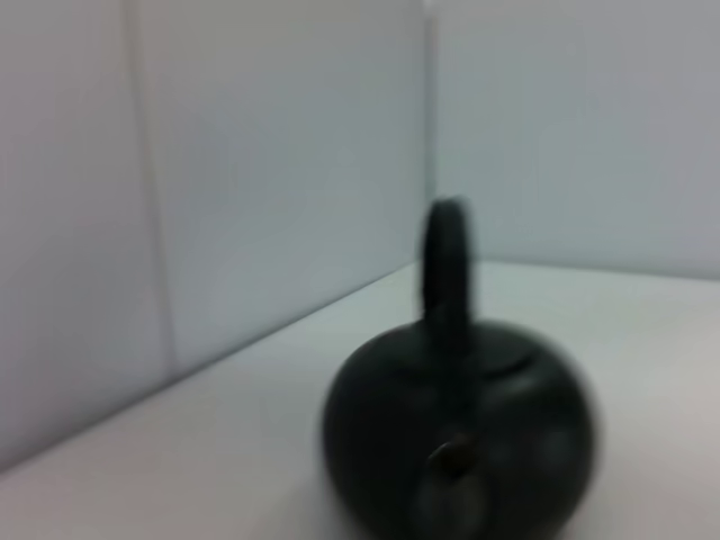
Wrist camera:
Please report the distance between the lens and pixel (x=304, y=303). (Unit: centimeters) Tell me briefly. The distance from the camera to pixel (x=304, y=303) is 66.8 cm.
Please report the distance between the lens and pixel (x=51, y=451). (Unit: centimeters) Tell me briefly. The distance from the camera to pixel (x=51, y=451) is 46.3 cm.
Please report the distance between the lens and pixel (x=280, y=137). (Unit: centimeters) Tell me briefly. The distance from the camera to pixel (x=280, y=137) is 61.1 cm.
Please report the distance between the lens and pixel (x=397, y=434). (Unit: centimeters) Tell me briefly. The distance from the camera to pixel (x=397, y=434) is 29.1 cm.
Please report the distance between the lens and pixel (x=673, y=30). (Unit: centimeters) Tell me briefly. The distance from the camera to pixel (x=673, y=30) is 64.7 cm.
